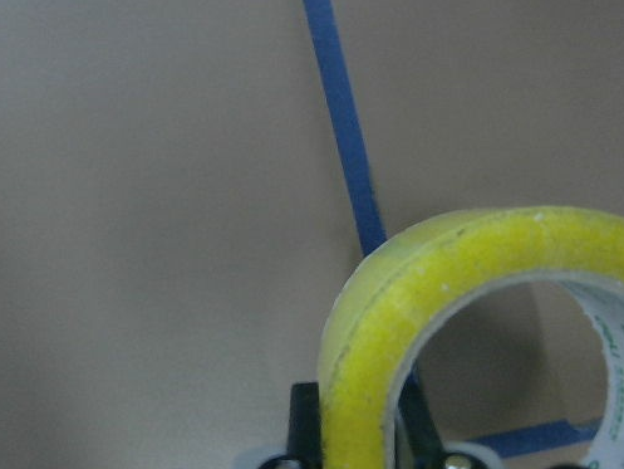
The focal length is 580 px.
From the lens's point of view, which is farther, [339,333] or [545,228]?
[339,333]

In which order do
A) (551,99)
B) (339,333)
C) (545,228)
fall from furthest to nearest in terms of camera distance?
(551,99) → (339,333) → (545,228)

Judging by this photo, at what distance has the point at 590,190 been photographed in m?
0.213

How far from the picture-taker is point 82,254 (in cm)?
22.9

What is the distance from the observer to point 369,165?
218mm

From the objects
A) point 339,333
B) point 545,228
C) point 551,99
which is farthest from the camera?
point 551,99

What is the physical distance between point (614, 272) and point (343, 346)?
0.067m

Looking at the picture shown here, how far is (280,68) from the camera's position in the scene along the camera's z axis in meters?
0.217

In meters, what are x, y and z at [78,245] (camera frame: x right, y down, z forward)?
(-0.091, 0.004, 0.228)

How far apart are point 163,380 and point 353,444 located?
114 millimetres

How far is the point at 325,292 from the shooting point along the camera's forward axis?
223mm

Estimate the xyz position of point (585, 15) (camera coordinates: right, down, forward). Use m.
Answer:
(0.101, -0.080, 0.208)

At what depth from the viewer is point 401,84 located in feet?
0.704

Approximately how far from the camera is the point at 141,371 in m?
0.230

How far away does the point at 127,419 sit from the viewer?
0.232 meters

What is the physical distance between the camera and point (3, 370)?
0.770 ft

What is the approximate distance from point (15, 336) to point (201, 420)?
81 mm

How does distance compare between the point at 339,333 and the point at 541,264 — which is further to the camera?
the point at 339,333

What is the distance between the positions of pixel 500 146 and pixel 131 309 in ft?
0.506

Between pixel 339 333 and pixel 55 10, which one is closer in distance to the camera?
pixel 339 333

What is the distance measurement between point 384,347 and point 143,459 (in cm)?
14.1

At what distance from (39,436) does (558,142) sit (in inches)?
9.10

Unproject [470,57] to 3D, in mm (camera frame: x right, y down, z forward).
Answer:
(59, -66, 212)
